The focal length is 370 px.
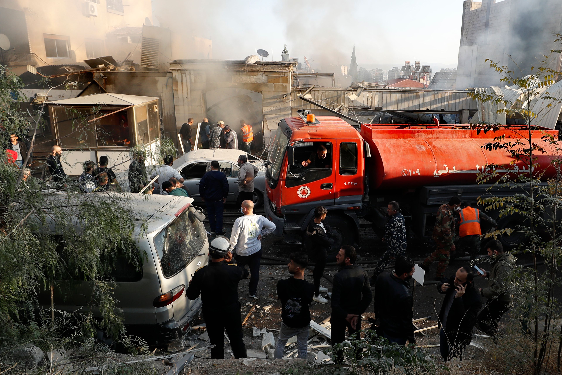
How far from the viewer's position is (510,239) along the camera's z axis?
295 inches

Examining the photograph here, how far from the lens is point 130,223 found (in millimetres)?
3484

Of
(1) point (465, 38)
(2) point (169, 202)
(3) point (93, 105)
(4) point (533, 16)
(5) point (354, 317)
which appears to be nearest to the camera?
(5) point (354, 317)

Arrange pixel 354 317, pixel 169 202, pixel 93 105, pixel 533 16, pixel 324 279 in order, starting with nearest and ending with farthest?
pixel 354 317
pixel 169 202
pixel 324 279
pixel 93 105
pixel 533 16

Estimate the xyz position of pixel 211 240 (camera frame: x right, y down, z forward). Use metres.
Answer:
(-1.46, 1.11, 7.73)

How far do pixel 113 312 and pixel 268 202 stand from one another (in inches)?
159

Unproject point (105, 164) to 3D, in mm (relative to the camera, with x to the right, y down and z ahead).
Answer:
(-2945, -386, 6195)

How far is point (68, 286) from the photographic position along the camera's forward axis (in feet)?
12.5

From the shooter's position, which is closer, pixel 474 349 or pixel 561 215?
pixel 474 349

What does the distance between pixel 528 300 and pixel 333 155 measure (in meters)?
3.95

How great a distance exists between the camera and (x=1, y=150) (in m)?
3.09

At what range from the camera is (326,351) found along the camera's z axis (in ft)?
12.0

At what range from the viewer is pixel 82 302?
159 inches

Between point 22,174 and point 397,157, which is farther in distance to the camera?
point 397,157

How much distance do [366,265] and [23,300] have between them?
533 cm

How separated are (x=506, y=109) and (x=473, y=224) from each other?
313cm

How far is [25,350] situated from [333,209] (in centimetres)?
486

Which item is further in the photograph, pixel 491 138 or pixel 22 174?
pixel 491 138

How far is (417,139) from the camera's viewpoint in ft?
22.8

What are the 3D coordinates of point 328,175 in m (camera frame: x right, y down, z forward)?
(0.84, -0.22, 6.55)

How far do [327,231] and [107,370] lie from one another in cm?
344

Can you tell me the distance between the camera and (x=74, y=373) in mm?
3084

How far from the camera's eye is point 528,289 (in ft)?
10.4
